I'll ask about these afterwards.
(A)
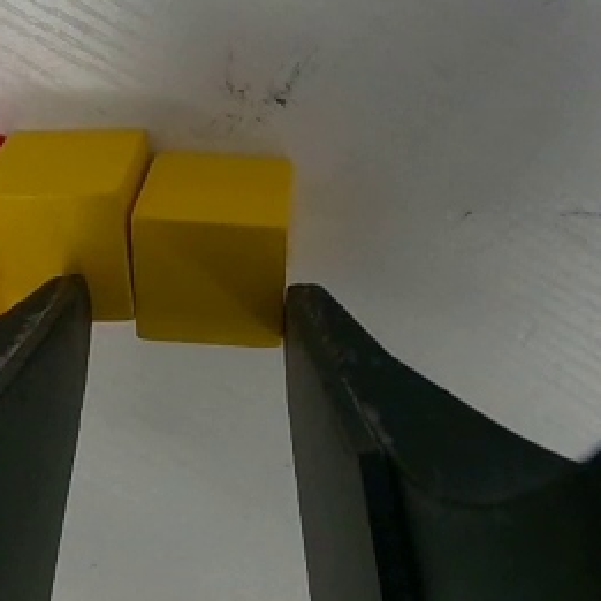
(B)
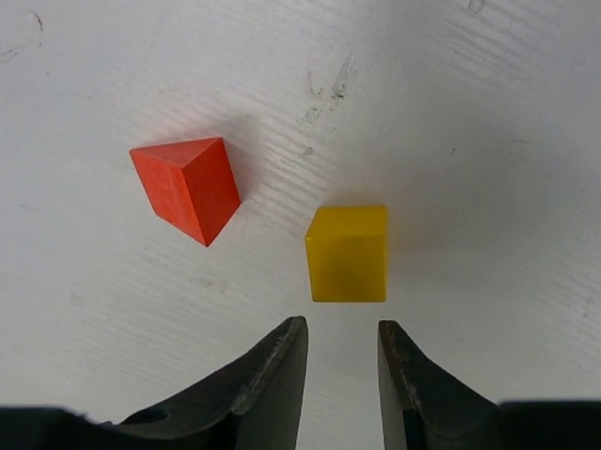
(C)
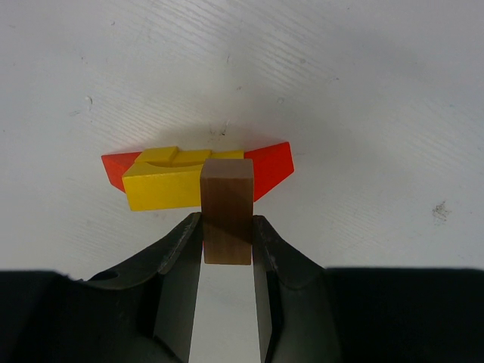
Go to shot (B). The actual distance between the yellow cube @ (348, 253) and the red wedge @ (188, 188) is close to 5.0 cm.
